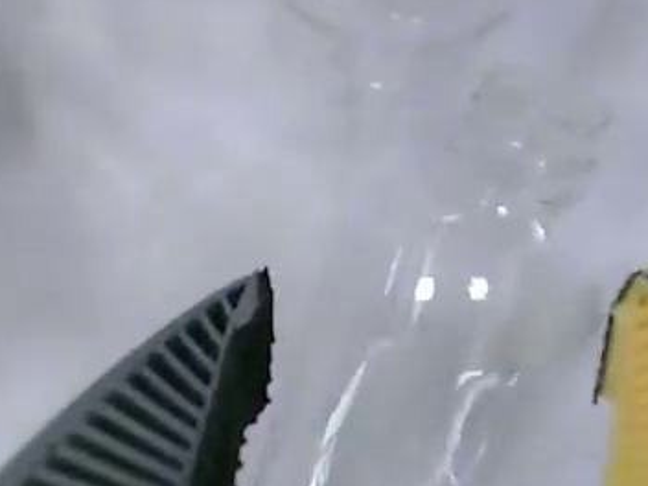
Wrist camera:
If you stretched a string from pixel (514, 481) straight to pixel (111, 422), how long would it be? Use centimetres. Leave out the unit.
11.9
Check whether the distance from the camera to pixel (514, 481) exceeds 43cm.
no
what depth is pixel (8, 52) at
Use centimetres. Leave out the unit.
16.1
What distance separates pixel (225, 249) from the camera? Use centimetres. Leave out the unit.
17.2
Pixel (111, 422): more than 7cm from the lens or not?
yes
